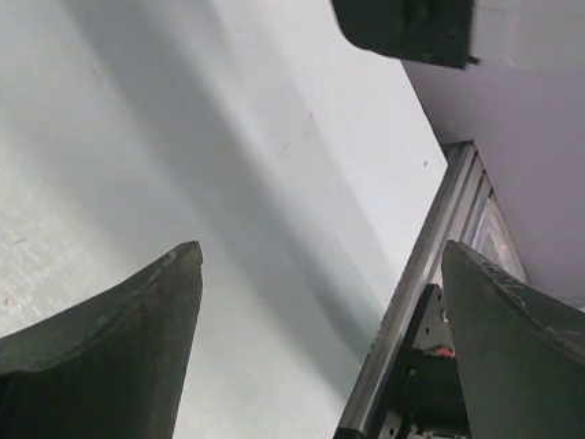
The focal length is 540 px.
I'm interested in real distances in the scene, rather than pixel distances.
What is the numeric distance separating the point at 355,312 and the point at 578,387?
36.3 centimetres

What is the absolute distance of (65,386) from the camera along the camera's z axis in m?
0.077

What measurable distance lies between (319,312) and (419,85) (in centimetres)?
34.4

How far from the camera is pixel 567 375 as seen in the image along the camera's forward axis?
0.240ft

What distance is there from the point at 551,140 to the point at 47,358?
62.1cm

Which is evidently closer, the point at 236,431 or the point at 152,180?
the point at 152,180

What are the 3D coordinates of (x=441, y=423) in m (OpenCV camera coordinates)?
(0.119, 0.161, 0.426)

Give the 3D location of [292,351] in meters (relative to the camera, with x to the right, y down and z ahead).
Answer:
(0.000, 0.089, 0.369)

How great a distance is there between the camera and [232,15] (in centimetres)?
35.1

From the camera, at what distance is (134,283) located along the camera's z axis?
11.6 cm

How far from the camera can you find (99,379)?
87 millimetres

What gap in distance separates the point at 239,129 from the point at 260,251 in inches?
3.18

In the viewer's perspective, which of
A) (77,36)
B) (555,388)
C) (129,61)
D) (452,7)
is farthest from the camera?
(129,61)

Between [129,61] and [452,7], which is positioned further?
[129,61]

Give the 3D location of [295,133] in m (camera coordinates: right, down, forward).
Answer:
(0.002, -0.063, 0.391)

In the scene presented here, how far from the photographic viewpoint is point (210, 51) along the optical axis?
0.335 metres

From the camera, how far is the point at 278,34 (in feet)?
1.269

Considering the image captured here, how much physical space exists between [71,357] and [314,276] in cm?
31.9

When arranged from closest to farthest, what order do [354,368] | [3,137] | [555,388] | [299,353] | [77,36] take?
[555,388] → [3,137] → [77,36] → [299,353] → [354,368]

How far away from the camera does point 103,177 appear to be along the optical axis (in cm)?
27.4

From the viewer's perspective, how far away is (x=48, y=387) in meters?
0.073

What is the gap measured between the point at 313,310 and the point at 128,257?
153mm
